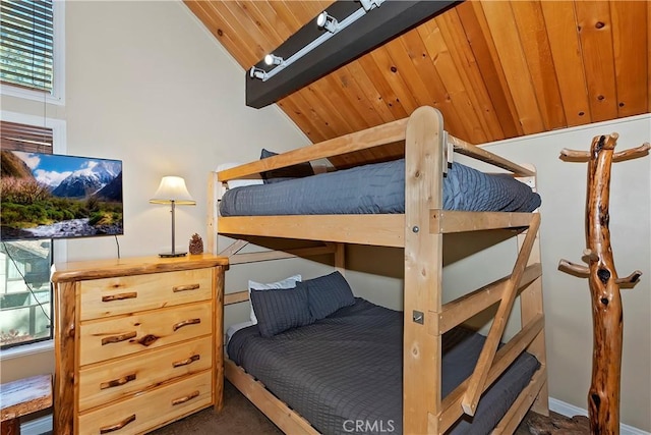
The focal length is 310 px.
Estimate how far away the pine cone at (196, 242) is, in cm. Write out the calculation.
Edge pixels: (196, 233), (196, 254)
Physical size ≈ 16.4 cm
Size in the image = 254 - 233 = 21 px
Distance = focal length · physical size / size in the image = 310 · 16.4 / 21 = 242.1 cm
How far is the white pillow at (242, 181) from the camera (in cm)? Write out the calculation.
Edge pixels: (215, 169), (263, 182)
Physical size ≈ 39.0 cm
Size in the image = √((263 - 215)² + (182 - 169)²) = 50 px
Distance = focal length · physical size / size in the image = 310 · 39.0 / 50 = 241.8 cm
